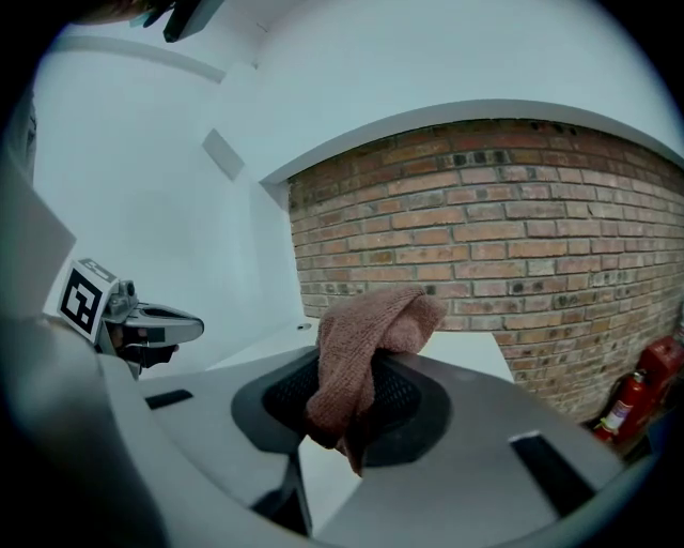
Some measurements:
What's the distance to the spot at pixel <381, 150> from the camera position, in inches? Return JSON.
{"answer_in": 19.9}

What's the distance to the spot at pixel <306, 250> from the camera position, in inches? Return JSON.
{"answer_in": 29.1}

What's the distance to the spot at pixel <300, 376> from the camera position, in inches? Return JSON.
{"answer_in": 3.0}

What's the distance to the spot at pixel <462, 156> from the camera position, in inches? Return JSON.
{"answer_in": 15.1}

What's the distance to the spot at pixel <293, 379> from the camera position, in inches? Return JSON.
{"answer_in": 2.8}

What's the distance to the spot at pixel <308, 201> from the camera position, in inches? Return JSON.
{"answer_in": 27.3}

